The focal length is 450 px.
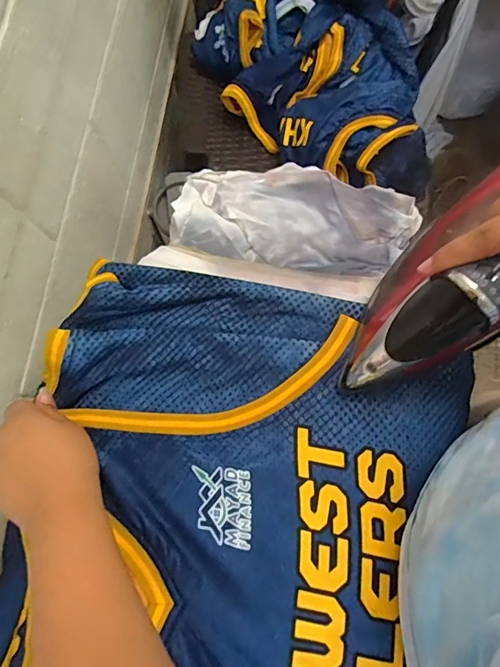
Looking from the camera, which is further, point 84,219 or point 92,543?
point 84,219

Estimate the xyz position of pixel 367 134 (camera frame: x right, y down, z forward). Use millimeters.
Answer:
(193, -329, 741)

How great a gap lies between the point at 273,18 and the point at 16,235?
2.035ft

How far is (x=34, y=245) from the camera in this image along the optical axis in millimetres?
569

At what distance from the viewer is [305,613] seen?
368 millimetres

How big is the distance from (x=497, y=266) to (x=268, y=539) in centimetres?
27.8

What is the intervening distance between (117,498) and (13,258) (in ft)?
1.043

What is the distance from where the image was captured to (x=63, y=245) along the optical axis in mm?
637

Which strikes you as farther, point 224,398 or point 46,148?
point 46,148

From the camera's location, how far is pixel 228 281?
1.410 feet

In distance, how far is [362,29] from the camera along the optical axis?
30.93 inches

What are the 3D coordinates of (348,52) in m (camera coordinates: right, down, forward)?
(0.172, -0.487, 0.780)

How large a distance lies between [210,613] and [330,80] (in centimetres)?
82.3

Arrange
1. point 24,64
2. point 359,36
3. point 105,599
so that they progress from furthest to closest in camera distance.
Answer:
point 359,36 > point 24,64 > point 105,599

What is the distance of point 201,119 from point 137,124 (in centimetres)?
12.4

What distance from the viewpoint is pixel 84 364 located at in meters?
0.411

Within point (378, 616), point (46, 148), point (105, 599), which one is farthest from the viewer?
point (46, 148)

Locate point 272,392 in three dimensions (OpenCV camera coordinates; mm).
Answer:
(20, 52, 399)

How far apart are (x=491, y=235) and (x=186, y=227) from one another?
1.050 ft

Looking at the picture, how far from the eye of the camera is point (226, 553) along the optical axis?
0.378m

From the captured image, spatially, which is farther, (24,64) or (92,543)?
(24,64)

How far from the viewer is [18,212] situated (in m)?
0.524

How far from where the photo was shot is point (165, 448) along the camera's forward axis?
0.394 meters
